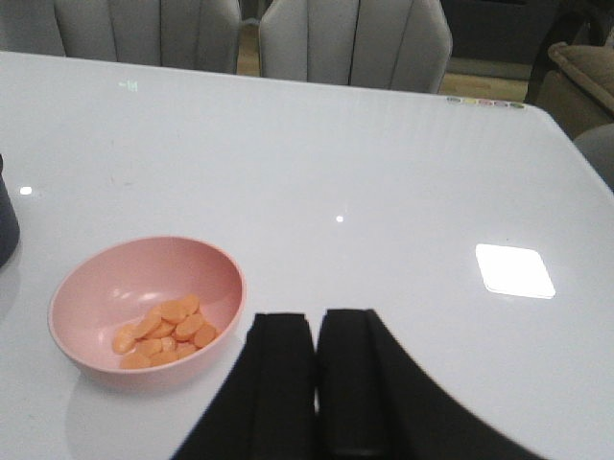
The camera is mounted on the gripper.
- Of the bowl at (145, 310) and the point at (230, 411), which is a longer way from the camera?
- the bowl at (145, 310)
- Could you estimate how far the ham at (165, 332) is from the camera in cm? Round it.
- 37 centimetres
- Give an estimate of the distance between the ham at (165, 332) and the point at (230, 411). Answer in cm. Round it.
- 31 centimetres
